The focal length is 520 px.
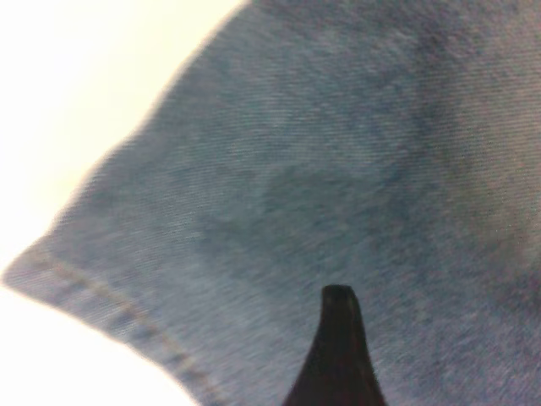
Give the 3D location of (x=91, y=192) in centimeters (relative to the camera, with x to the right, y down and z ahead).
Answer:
(-6.5, -0.6, 18.4)

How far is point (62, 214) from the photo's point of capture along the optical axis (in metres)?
0.19

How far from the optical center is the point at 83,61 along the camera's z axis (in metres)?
0.17

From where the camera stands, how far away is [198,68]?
0.17 meters

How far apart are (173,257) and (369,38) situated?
0.10 meters

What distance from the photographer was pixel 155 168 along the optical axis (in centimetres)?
17.7

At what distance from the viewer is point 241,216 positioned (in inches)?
6.93

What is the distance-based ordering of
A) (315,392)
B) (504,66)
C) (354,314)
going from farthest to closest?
(504,66), (354,314), (315,392)

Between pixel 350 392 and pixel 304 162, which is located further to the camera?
pixel 304 162

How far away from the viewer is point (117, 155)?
0.18 metres

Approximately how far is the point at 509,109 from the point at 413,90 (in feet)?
0.09

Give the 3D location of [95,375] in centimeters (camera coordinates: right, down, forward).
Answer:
(-7.4, 6.8, 21.5)

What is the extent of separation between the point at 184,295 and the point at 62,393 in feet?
0.28

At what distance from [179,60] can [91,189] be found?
0.182 feet

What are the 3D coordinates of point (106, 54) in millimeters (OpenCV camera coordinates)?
(-56, -51, 173)

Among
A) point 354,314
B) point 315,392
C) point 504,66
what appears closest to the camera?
point 315,392

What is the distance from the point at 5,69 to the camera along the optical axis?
0.588 ft

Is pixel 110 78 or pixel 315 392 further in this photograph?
pixel 110 78

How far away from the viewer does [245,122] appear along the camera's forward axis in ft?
0.55

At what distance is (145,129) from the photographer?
176 millimetres

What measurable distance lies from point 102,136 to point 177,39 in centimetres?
4.3
